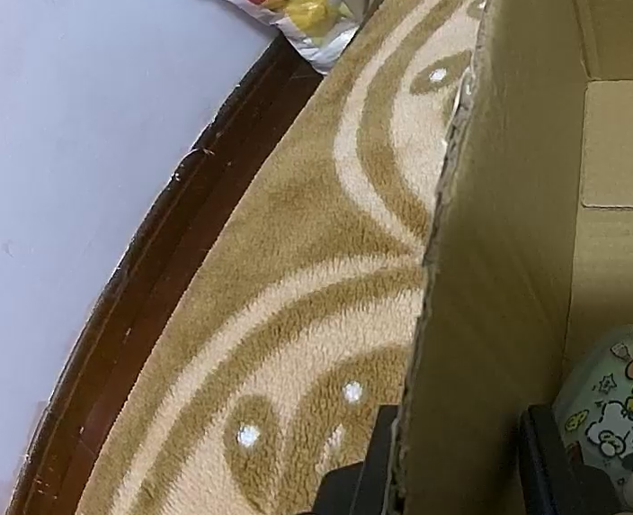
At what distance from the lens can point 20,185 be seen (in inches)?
33.95

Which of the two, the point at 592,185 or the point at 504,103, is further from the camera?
the point at 592,185

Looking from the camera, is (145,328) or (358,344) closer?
(358,344)

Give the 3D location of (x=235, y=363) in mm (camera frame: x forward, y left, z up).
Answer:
(264, 41, -50)

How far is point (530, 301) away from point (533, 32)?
70 mm

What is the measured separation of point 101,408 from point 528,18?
3.525 ft

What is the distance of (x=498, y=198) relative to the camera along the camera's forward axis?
0.10 m

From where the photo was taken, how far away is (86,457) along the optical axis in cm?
99.2

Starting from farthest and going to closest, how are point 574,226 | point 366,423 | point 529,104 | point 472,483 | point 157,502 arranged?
1. point 157,502
2. point 366,423
3. point 574,226
4. point 529,104
5. point 472,483

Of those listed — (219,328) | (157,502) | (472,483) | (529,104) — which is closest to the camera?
(472,483)

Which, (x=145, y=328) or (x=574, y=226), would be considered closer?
(x=574, y=226)

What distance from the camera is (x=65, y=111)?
887 mm

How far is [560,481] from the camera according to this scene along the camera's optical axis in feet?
0.26

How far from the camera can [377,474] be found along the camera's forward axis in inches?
3.38

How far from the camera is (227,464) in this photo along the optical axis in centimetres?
23.6

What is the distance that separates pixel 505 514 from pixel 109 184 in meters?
1.00

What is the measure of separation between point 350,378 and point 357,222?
8.0cm

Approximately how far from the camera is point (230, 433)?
0.24 meters

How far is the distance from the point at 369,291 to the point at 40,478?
99.2cm

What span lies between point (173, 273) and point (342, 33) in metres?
0.56

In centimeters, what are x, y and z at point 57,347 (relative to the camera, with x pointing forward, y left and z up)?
(96.9, 50.3, -15.8)

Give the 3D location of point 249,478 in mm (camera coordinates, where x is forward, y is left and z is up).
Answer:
(226, 33, -93)

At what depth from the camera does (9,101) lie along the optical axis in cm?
81.0
